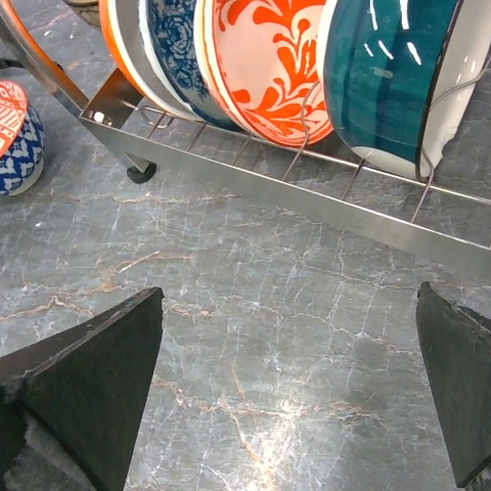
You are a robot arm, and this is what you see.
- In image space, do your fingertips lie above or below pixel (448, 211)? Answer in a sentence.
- The fingertips appear below pixel (448, 211) in the camera image.
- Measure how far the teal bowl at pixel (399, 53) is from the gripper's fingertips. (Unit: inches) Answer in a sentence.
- I estimate 3.7 inches.
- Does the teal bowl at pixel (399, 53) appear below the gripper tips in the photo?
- No.
